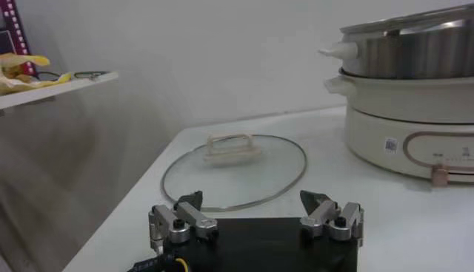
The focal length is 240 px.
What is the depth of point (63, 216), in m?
0.996
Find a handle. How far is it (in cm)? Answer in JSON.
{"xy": [343, 51], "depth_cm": 37.4}
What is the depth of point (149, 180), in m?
0.496
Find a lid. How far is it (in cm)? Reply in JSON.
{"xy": [244, 168], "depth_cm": 47.2}
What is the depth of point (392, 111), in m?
0.340
